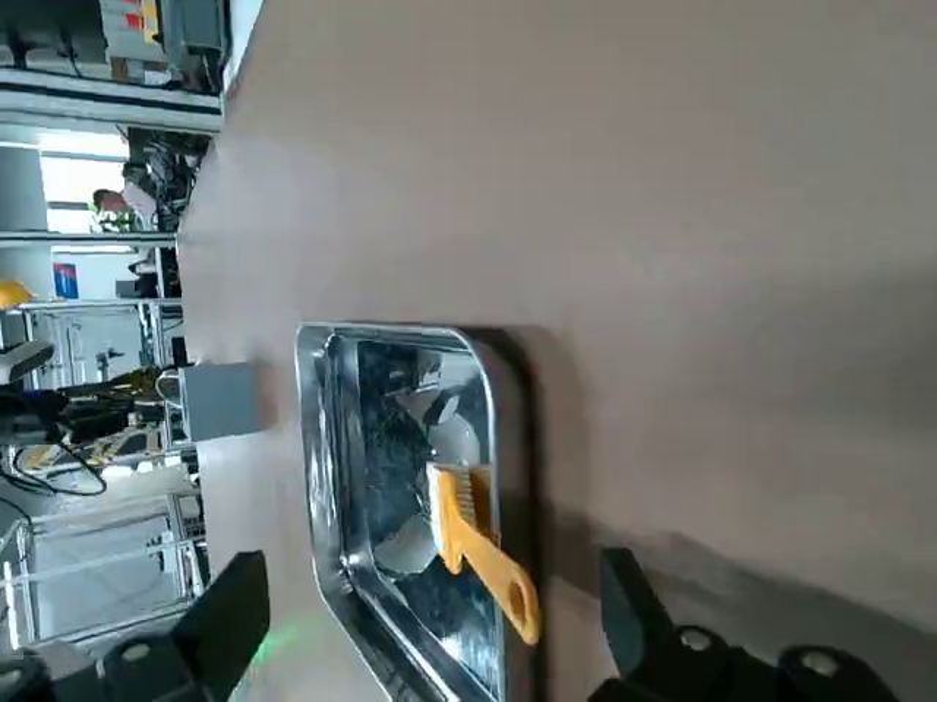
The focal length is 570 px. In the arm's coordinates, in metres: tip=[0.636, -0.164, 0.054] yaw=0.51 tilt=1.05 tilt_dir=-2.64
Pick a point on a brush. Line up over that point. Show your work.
Brush: pixel (472, 544)
Where the gripper would land: (593, 511)
Gap right in the picture ≈ -0.042 m
Gap up in the picture ≈ -0.024 m
Picture right, in the arm's axes = (cos(yaw), sin(yaw)) = (cos(0.51), sin(0.51)) = (0.873, 0.488)
Picture up, in the arm's axes = (-sin(yaw), cos(yaw)) = (-0.488, 0.873)
Move = gap right × picture right + gap up × picture up = -0.042 × (0.873, 0.488) + (-0.024) × (-0.488, 0.873) = (-0.025, -0.041) m
Target = tip + move = (0.636, -0.164) + (-0.025, -0.041) = (0.611, -0.205) m
Length of the move = √((-0.025)² + (-0.041)²) = 0.048 m
Lined up before the move (within 0.02 m)? 0.048 ≥ 0.02, so no
